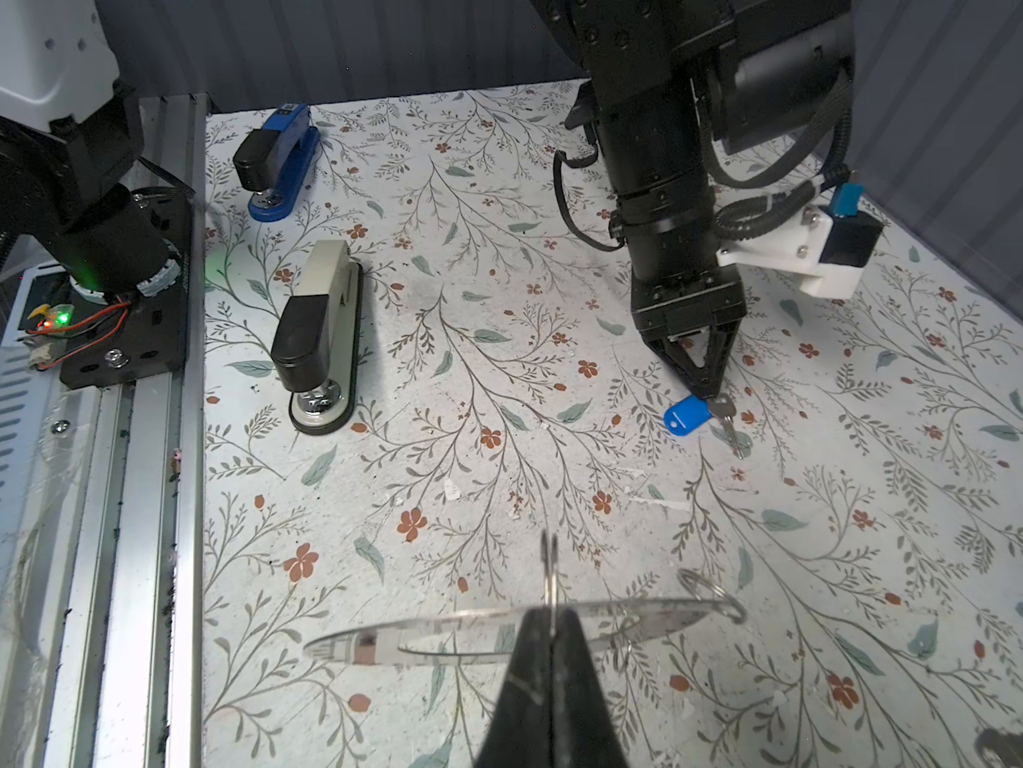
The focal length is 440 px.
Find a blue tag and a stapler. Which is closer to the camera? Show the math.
Blue tag: pixel (687, 413), depth ≈ 34.0 cm
Stapler: pixel (315, 339), depth ≈ 27.8 cm
Comparison: 27.8 < 34.0
Answer: stapler
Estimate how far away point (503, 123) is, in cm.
56.1
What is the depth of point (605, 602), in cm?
25.4
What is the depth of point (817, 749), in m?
0.232
